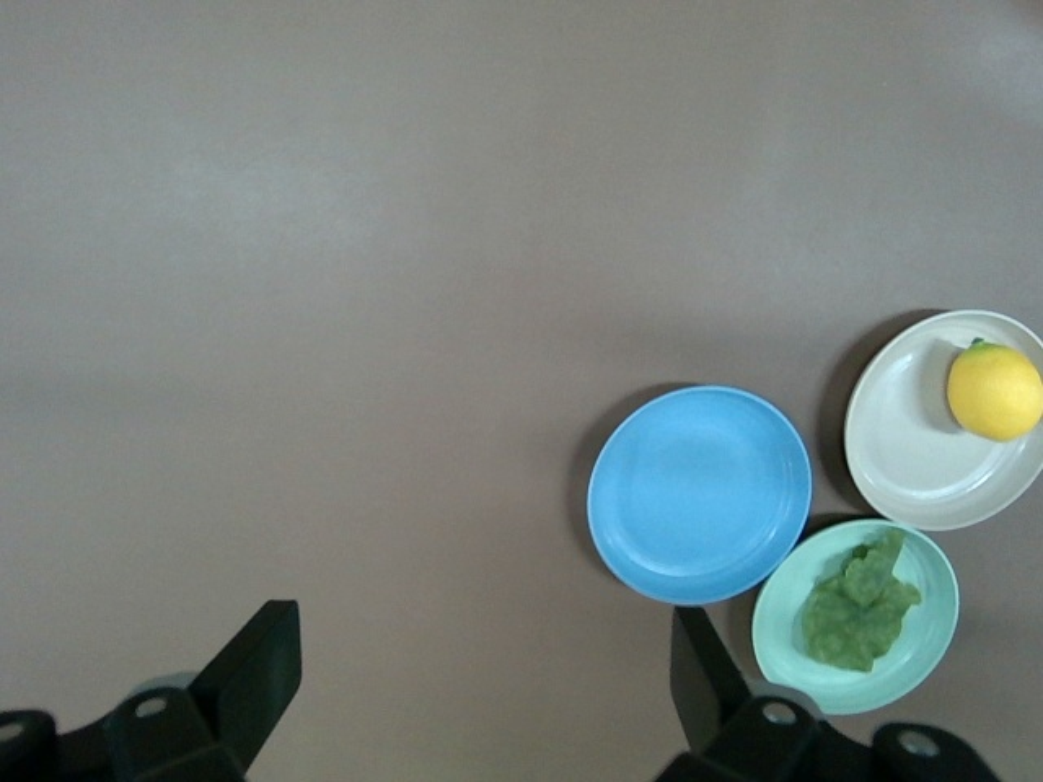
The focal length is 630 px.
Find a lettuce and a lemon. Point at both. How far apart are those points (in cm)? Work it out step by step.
Lettuce: at (856, 598), depth ≈ 57.2 cm
Lemon: at (994, 391), depth ≈ 50.4 cm
Difference across the image ≈ 20.3 cm
Depth difference = 57.2 - 50.4 = 6.8 cm
Total distance = √(difference across the image² + depth difference²) = √(20.3² + 6.8²) = 21.4 cm
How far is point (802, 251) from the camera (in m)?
0.53
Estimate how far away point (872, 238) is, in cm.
53.3
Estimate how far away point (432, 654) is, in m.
0.58
